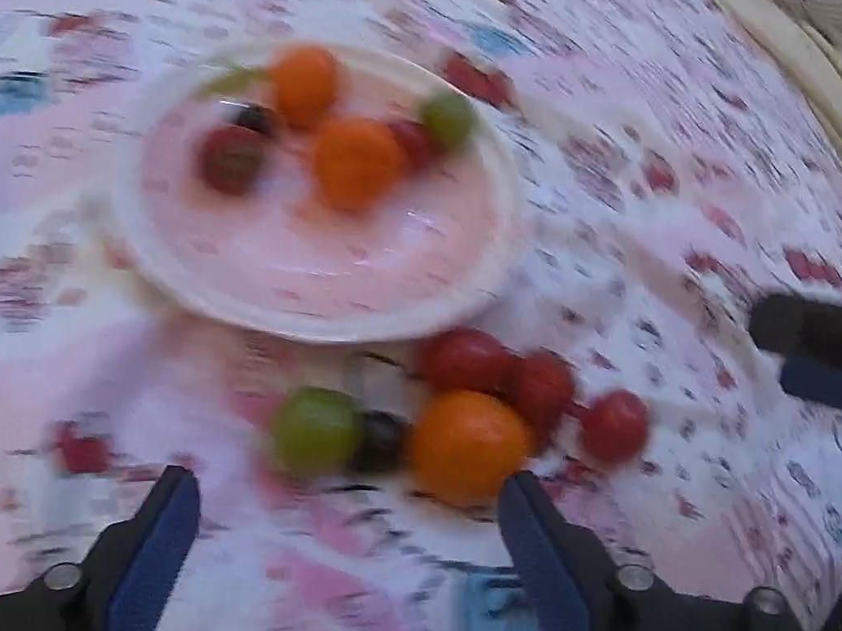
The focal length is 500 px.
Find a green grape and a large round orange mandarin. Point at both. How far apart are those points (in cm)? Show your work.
Green grape: at (314, 424), depth ≈ 16.5 cm
Large round orange mandarin: at (468, 442), depth ≈ 16.3 cm
Gap in the image plane ≈ 5.2 cm
Depth gap = 16.5 - 16.3 = 0.2 cm
Straight-line distance = √(gap in the image plane² + depth gap²) = √(5.2² + 0.2²) = 5.2 cm
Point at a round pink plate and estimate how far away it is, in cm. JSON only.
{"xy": [269, 262], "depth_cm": 21.0}
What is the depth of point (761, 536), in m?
0.166
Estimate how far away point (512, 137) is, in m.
0.267
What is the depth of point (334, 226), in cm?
22.6
